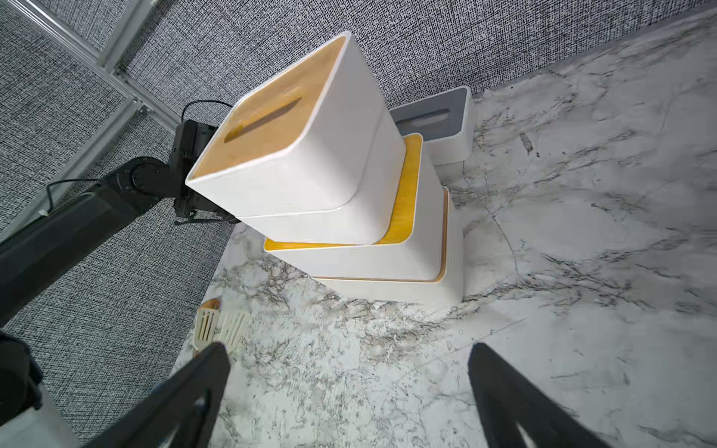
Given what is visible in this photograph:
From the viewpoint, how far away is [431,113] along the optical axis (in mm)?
500

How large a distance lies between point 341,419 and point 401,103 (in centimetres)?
58.5

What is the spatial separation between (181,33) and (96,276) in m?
0.578

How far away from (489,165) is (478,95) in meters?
0.200

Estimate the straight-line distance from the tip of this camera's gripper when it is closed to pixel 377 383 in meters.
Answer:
0.317

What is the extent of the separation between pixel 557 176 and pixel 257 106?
41.3cm

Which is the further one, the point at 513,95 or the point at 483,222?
the point at 513,95

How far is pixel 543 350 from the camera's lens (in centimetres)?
28.0

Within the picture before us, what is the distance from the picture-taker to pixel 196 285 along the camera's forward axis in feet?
2.585

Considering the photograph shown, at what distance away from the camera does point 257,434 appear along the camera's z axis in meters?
0.422

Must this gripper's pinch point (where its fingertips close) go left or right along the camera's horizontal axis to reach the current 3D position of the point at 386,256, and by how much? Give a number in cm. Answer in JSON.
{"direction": "right", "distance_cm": 3.6}

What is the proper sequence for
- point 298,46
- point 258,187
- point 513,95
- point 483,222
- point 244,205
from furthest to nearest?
point 298,46 > point 513,95 > point 483,222 > point 244,205 > point 258,187

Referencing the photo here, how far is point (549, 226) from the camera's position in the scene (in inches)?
13.29

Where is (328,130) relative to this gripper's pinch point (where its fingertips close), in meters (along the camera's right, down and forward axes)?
(-0.014, -0.105, 0.071)

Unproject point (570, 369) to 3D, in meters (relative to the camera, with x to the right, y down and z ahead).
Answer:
(0.230, 0.148, 0.261)

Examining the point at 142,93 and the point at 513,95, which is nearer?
the point at 513,95

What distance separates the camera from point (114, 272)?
2.092ft

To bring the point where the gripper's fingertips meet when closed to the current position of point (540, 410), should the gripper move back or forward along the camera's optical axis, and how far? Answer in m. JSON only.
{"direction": "back", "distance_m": 0.032}

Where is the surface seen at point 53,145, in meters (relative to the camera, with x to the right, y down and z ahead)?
(-0.686, -0.155, 0.579)

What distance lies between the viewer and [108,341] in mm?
613

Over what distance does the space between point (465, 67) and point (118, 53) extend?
2.666ft

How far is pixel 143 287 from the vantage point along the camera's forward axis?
0.680 meters

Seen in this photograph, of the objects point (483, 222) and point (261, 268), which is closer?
point (483, 222)

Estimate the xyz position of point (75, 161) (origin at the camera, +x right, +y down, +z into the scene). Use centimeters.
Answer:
(-65.0, -12.5, 59.4)

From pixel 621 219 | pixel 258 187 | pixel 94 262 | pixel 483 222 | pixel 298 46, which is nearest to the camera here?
pixel 258 187

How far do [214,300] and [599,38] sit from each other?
965 mm

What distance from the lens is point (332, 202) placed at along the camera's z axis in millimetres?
190
